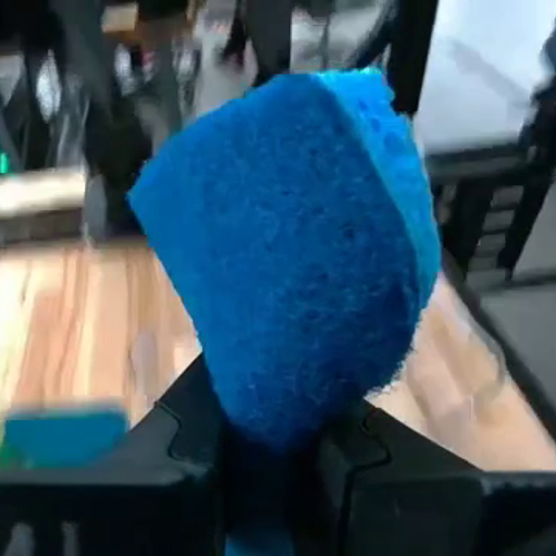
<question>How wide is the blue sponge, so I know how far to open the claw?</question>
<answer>The blue sponge: about 4.0 centimeters.</answer>
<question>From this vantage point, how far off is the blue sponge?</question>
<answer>The camera is 6.9 centimeters from the blue sponge.</answer>
